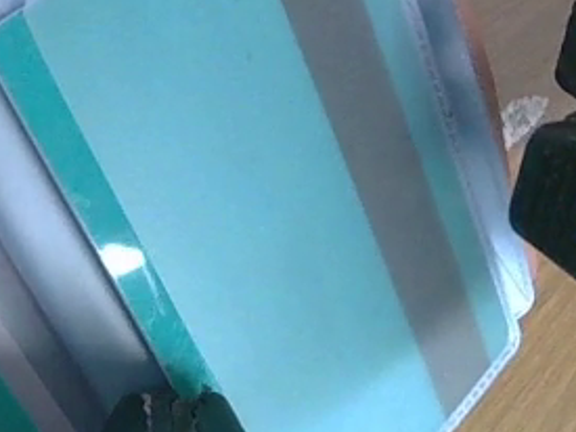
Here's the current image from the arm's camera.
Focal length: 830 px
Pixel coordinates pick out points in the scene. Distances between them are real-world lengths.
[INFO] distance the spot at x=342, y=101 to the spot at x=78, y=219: 4.2 centimetres.
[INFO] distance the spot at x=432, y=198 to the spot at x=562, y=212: 2.5 centimetres.
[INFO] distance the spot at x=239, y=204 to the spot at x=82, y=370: 2.7 centimetres.
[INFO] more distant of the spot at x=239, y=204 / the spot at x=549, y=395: The spot at x=549, y=395.
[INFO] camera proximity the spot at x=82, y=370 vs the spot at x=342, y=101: The spot at x=82, y=370.
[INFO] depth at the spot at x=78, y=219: 8.4 centimetres.
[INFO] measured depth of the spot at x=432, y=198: 12.7 centimetres.
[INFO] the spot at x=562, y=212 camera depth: 10.5 centimetres.
